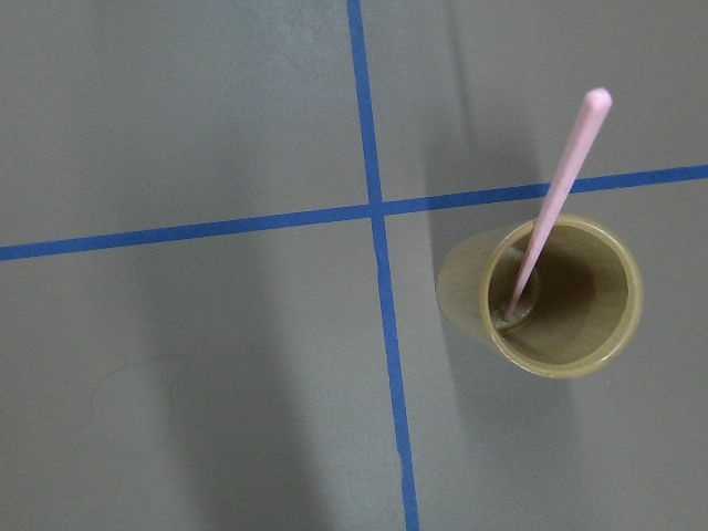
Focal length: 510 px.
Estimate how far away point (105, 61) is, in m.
0.38
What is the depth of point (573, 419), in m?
0.38
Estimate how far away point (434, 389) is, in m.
0.38
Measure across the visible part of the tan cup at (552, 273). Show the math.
Real size ~ 7.8 cm
Edge pixels: (504, 355), (584, 220)
Apparent size = sqrt((584 - 504)**2 + (355 - 220)**2) = 157 px
